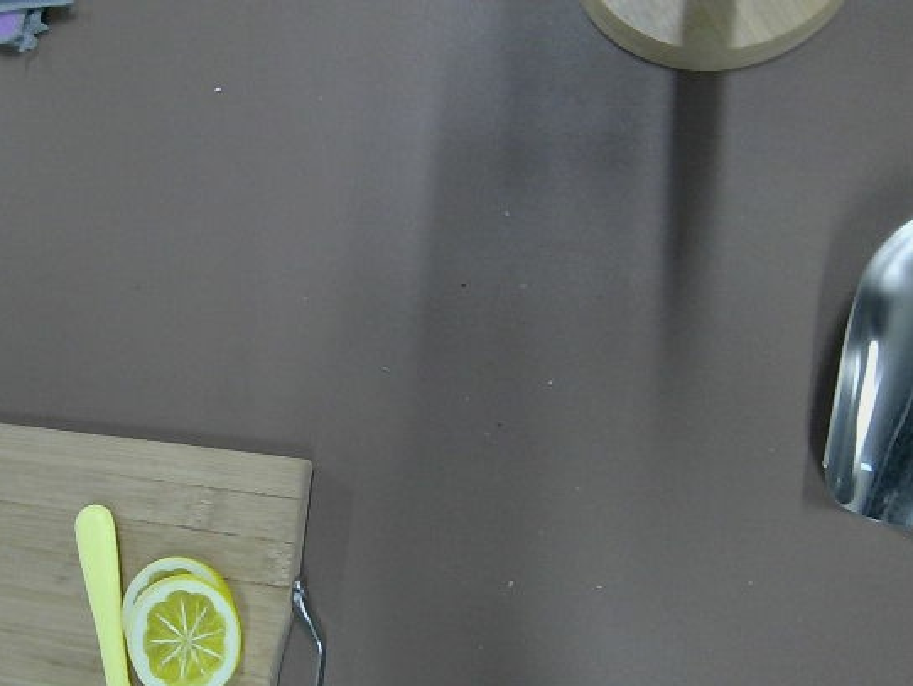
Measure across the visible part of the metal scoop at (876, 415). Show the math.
True size: about 12.0 cm
Endpoints: (876, 252), (876, 519)
Size in the image = 519 - 252 = 267 px
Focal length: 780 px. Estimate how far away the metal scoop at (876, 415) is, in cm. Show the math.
Distance from the camera = focal length * true size / size in the image = 780 * 12.0 / 267 = 35.1 cm
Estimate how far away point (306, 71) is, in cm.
44.0
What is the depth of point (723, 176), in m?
0.394
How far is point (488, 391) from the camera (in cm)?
40.4
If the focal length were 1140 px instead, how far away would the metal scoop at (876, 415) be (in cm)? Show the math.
Distance from the camera = focal length * true size / size in the image = 1140 * 12.0 / 267 = 51.2 cm
